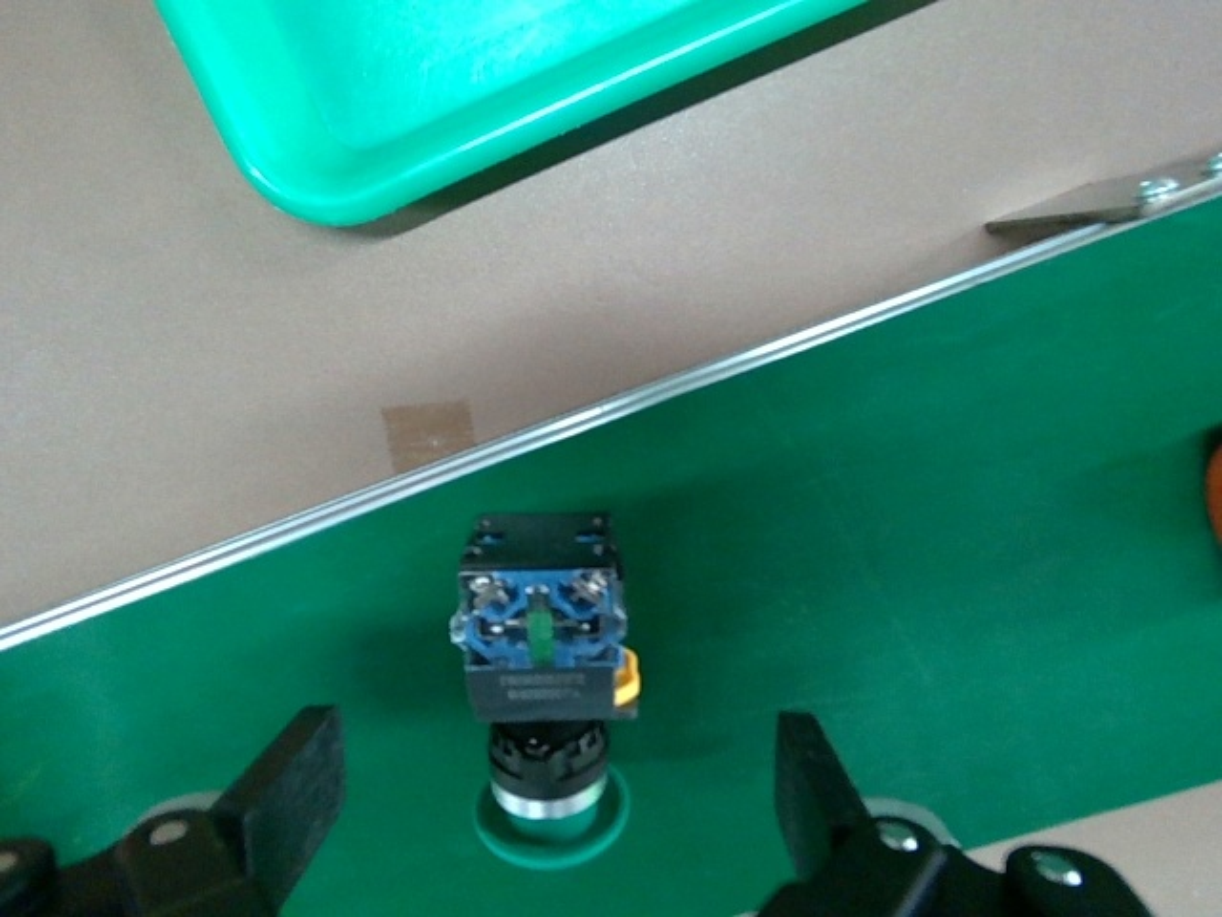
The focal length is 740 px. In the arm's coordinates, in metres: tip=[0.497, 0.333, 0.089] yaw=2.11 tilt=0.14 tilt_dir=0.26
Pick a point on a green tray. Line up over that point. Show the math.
Green tray: at (354, 109)
Going straight down, the gripper lands at: (567, 730)
Offset right in the image ~ -0.067 m
Offset up in the image ~ 0.146 m
Image right, in the arm's axes = (cos(yaw), sin(yaw)) = (cos(2.11), sin(2.11)) = (-0.513, 0.858)
Image up, in the arm's axes = (-sin(yaw), cos(yaw)) = (-0.858, -0.513)
Move = offset right * image right + offset up * image up = -0.067 * (-0.513, 0.858) + 0.146 * (-0.858, -0.513) = (-0.091, -0.132) m
Target = tip + move = (0.497, 0.333) + (-0.091, -0.132) = (0.406, 0.201) m
Length of the move = sqrt((-0.091)**2 + (-0.132)**2) = 0.160 m
Lined up to begin with (within 0.02 m)? 0.160 >= 0.02, so no
